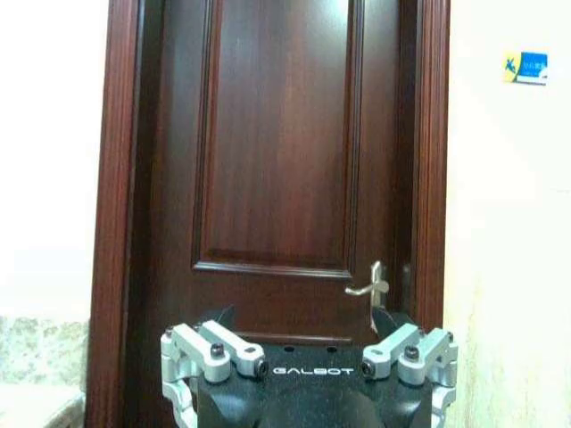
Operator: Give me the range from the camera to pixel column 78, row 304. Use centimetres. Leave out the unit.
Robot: 72.0
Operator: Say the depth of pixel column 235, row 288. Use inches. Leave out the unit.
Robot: 33.2
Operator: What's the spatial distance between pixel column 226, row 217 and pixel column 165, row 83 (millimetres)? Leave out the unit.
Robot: 346
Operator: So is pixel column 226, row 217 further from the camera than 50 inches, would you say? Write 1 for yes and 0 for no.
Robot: 0
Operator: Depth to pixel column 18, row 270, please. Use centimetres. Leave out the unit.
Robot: 71.7
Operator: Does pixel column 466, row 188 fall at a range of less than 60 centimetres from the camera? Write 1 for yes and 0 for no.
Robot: 0
